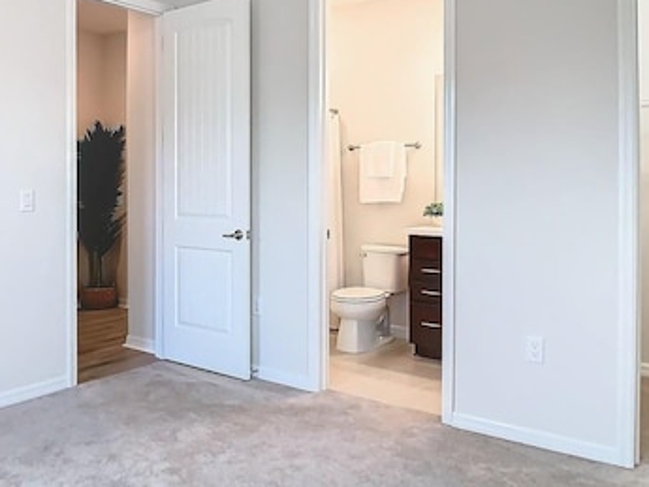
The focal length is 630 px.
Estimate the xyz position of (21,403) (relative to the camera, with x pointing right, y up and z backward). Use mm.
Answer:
(-1648, -872, -3270)

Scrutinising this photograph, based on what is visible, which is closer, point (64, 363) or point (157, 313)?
point (64, 363)

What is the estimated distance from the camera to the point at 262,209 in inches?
150

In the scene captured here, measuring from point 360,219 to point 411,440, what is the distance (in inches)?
97.4

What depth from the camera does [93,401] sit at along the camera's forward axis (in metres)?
3.34

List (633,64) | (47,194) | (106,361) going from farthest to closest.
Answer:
1. (106,361)
2. (47,194)
3. (633,64)

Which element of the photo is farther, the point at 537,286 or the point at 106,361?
the point at 106,361

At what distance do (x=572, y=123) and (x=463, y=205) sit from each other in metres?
0.60

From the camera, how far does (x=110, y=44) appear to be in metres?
6.21

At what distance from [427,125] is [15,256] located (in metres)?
3.14

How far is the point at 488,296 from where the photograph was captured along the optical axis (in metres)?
3.15

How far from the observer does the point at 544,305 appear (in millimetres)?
3020

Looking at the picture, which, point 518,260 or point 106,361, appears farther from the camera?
point 106,361

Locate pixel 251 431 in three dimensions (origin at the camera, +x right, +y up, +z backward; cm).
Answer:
(-36, -89, -302)

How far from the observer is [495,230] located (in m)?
3.11

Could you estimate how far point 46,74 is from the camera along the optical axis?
3312mm

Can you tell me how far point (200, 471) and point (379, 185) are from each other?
2.96 m

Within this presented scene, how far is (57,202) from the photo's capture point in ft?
11.3

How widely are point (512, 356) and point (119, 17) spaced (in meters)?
4.48

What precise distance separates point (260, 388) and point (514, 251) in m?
1.61

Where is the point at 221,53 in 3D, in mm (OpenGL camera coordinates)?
(-644, 1180, -3763)

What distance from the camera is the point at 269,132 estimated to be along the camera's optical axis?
3735 millimetres

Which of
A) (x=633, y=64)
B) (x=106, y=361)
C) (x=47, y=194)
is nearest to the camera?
(x=633, y=64)
